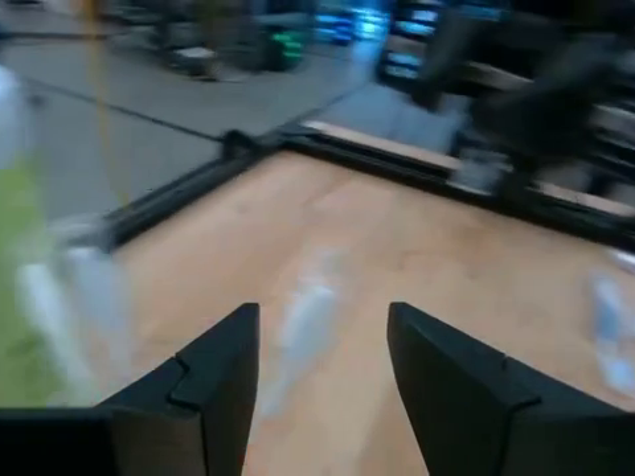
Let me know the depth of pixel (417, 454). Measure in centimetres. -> It's 30.0 cm away.
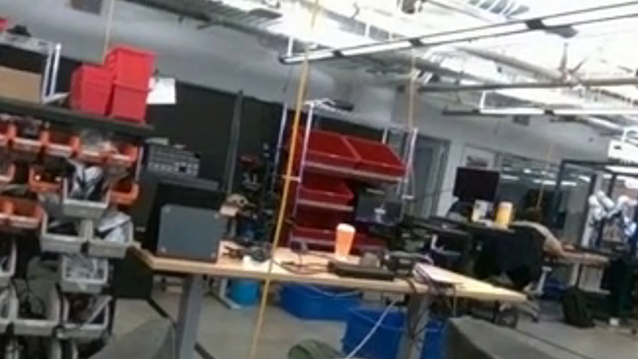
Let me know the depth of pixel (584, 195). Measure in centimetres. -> It's 608.7 cm away.
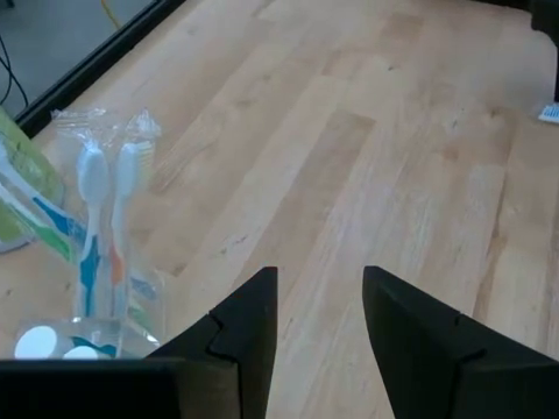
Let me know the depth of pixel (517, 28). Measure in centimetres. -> It's 48.9 cm away.
